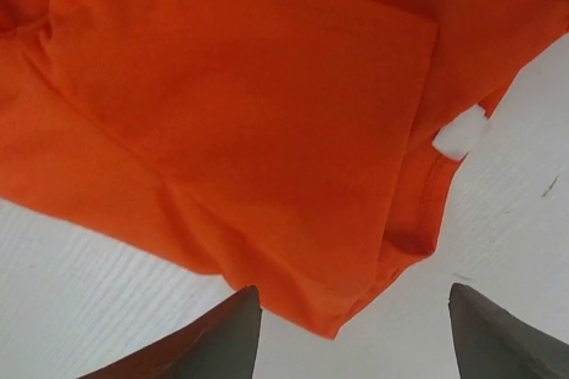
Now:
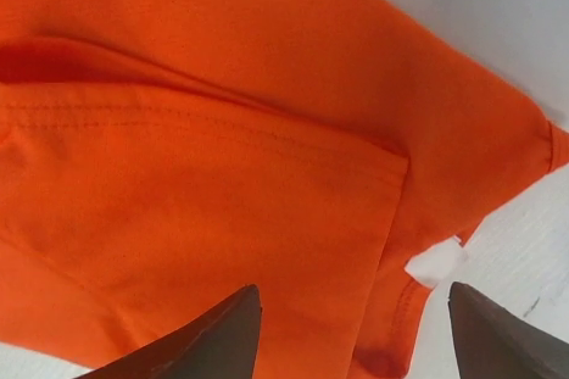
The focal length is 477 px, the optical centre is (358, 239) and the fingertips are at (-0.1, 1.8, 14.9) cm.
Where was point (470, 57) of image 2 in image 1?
out of view
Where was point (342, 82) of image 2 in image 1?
out of view
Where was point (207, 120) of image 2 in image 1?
out of view
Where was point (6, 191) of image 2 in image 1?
[75, 56]
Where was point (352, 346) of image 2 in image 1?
[383, 227]
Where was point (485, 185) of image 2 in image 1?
[509, 47]
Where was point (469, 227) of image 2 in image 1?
[493, 94]
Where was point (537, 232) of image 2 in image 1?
[557, 103]
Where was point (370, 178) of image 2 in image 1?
[401, 48]
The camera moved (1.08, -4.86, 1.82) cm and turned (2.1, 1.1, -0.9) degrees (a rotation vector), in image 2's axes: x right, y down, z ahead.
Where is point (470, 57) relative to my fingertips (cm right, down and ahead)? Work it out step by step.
Same point in image 1: out of view, so can't triangulate
Depth ≈ 16.9 cm
Right of the camera = (x − centre x) × depth / focal length = (470 − 358) × 16.9 / 477 = 4.0 cm
Down from the camera = (y − centre y) × depth / focal length = (57 − 239) × 16.9 / 477 = -6.4 cm
Offset = (right, down, depth) − fingertips = (4.0, -6.4, 16.9) − (-0.1, 1.8, 14.9) = (4.1, -8.2, 2.0) cm
Between the fingers? no
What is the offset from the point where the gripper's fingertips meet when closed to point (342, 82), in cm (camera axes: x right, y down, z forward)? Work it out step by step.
Same point in image 1: out of view, so can't triangulate
Depth ≈ 16.6 cm
Right of the camera = (x − centre x) × depth / focal length = (342 − 358) × 16.6 / 477 = -0.6 cm
Down from the camera = (y − centre y) × depth / focal length = (82 − 239) × 16.6 / 477 = -5.5 cm
Offset = (right, down, depth) − fingertips = (-0.6, -5.5, 16.6) − (-0.1, 1.8, 14.9) = (-0.5, -7.3, 1.7) cm
Between the fingers? no
